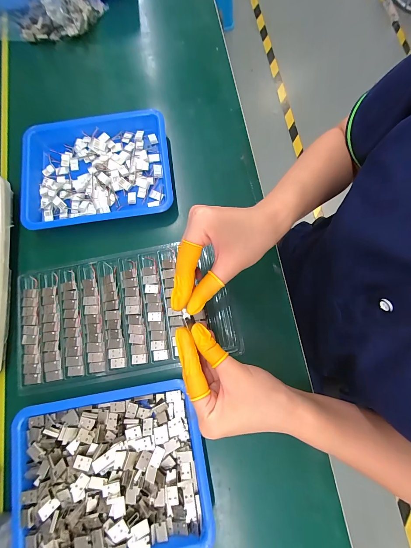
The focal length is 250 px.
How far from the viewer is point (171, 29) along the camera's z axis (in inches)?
17.11

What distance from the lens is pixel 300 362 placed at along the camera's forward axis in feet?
1.006

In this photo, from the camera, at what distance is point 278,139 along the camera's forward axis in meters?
1.534

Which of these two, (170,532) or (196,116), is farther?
(196,116)

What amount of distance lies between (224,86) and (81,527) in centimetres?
62.3

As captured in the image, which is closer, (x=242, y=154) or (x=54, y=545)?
(x=54, y=545)

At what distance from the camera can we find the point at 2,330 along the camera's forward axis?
31.3 centimetres

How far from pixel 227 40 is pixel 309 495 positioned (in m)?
1.849

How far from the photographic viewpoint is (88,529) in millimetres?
256

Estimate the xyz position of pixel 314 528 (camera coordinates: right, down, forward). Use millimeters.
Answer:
(123, 290, 279)

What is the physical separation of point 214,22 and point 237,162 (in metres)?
0.298

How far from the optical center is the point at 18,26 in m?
0.449

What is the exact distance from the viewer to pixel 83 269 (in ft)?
1.144

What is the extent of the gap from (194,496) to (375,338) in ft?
0.843

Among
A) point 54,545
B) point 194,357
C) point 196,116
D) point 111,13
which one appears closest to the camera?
point 194,357

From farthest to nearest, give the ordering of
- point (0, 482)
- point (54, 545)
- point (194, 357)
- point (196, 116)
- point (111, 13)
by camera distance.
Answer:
1. point (111, 13)
2. point (196, 116)
3. point (0, 482)
4. point (54, 545)
5. point (194, 357)

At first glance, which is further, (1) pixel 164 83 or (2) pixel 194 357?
(1) pixel 164 83

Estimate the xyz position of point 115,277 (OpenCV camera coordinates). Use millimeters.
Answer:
(-125, 5, 343)

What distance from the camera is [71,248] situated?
38.5 cm

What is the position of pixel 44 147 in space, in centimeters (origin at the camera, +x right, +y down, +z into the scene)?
(-25.6, -20.1, 39.1)

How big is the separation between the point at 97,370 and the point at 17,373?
10.7cm

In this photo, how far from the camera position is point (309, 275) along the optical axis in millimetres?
316

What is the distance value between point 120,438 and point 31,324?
7.41 inches
